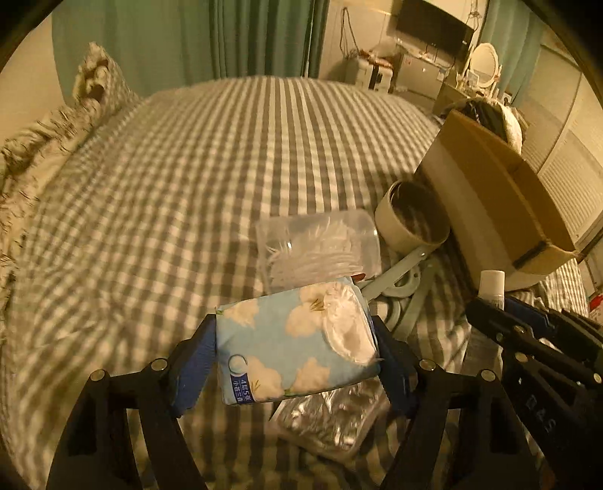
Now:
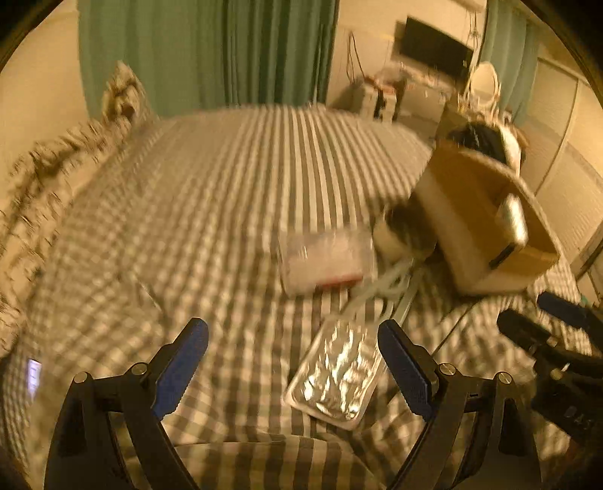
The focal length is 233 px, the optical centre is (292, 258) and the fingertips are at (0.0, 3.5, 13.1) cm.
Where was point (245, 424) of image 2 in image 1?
[223, 459]
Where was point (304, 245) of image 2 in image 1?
[290, 233]
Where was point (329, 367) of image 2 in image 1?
[323, 394]
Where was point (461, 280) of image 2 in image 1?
[477, 276]
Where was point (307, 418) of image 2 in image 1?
[295, 449]
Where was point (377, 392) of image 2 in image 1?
[377, 419]
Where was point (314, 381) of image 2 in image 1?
[304, 408]
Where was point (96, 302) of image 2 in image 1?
[56, 316]
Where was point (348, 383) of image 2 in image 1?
[344, 411]
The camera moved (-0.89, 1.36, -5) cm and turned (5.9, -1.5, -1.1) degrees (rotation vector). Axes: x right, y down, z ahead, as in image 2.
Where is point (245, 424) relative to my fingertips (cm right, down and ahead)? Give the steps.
Match in image 1: (223, 459)
Lens distortion: too large to triangulate
Depth by eye ≈ 15.0 cm
Right of the camera ≈ -3.8 cm
Down from the camera ≈ 13.4 cm
From the fingertips = (right, down, depth) − fingertips = (-3.8, 13.4, 15.0) − (0.0, 3.5, 13.1) = (-3.8, 9.9, 1.9) cm
Between the fingers? no
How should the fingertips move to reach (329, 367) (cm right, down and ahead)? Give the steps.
Match in image 1: (323, 394)
Lens distortion: significant, but it mostly cancels in the depth
Without the rotation = (323, 394) rotated by (-5.9, 1.5, 1.1) degrees = (329, 430)
Shift in y = 430 − 367 = 63 px
Pixels from centre = 430 − 258 = 172 px
Depth = (focal length × move down − pixels from centre × move ahead) / shift = (233 × 1.36 − 172 × (-5)) / 63 = (316.88 − (-860)) / 63 = 1176.88 / 63 = 18.7 cm
Right of the camera ≈ 3.2 cm
Down from the camera ≈ 9.7 cm
From the fingertips = (right, down, depth) − fingertips = (3.2, 9.7, 18.7) − (0.0, 3.5, 13.1) = (3.2, 6.2, 5.6) cm
Between the fingers? no
